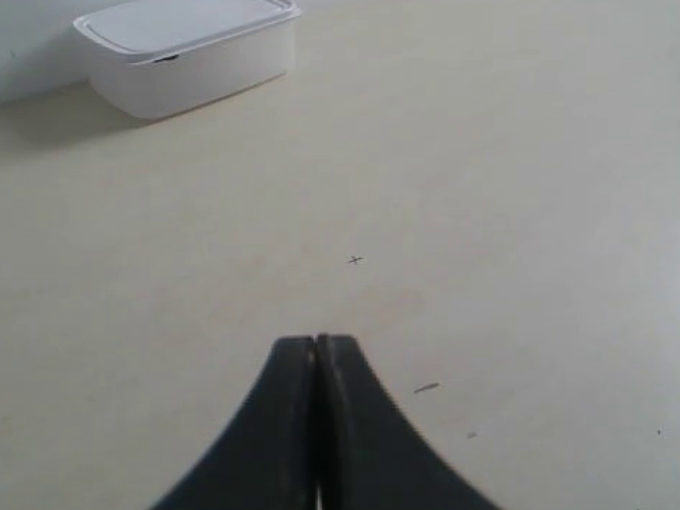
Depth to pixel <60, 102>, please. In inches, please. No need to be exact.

25

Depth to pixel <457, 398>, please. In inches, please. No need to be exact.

14

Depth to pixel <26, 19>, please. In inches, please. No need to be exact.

24

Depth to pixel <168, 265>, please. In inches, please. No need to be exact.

17

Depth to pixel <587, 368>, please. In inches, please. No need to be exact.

14

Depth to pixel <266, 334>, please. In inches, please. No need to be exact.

15

